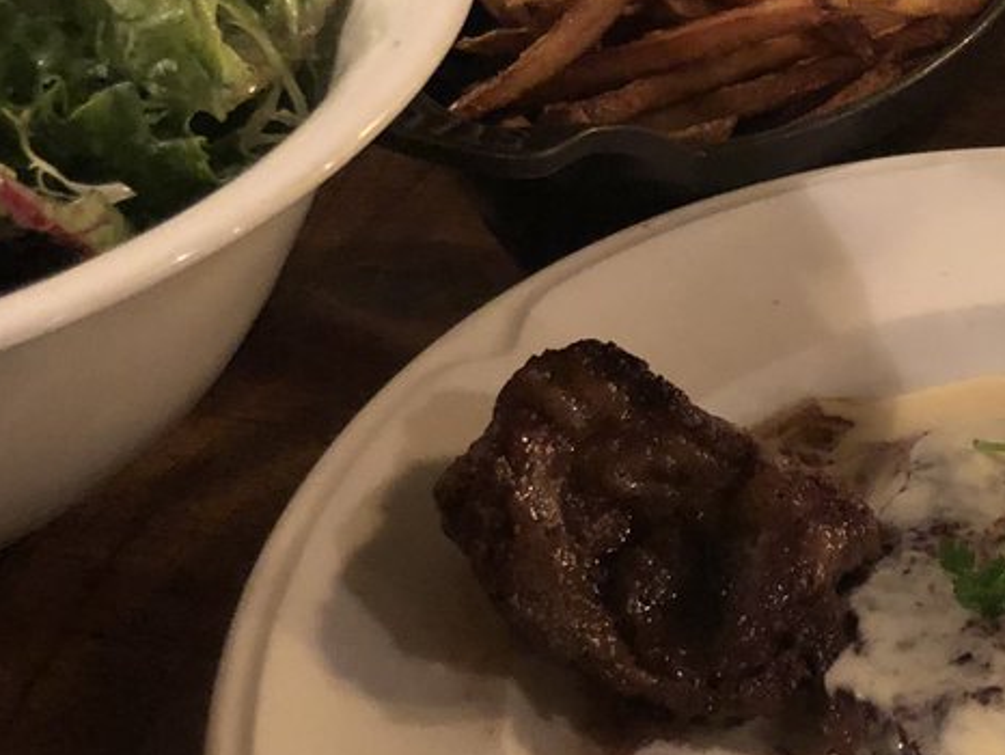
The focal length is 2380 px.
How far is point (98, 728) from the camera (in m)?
0.410
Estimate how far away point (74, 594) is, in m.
0.431
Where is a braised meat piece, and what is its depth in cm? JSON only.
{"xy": [654, 538], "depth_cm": 41.0}
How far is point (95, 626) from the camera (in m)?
0.426
